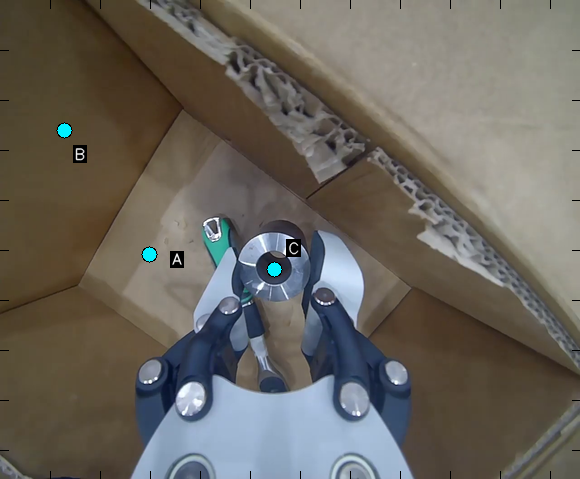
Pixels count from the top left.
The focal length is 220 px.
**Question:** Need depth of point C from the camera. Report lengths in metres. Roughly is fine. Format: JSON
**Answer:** {"result_m": 0.12}

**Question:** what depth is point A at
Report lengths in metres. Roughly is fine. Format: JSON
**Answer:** {"result_m": 0.23}

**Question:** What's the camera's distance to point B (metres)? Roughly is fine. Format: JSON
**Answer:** {"result_m": 0.12}

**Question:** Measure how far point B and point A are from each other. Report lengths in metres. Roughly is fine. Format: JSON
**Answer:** {"result_m": 0.13}

